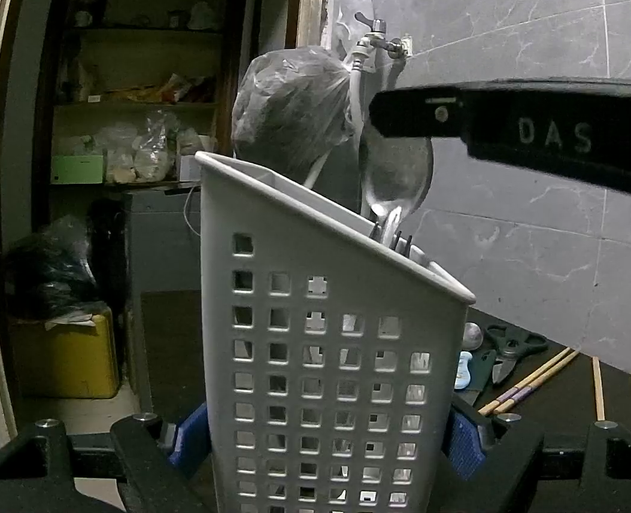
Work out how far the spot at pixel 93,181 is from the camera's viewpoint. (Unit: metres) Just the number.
1.79
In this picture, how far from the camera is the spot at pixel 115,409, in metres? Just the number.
1.53
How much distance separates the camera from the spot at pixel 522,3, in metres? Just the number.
0.55
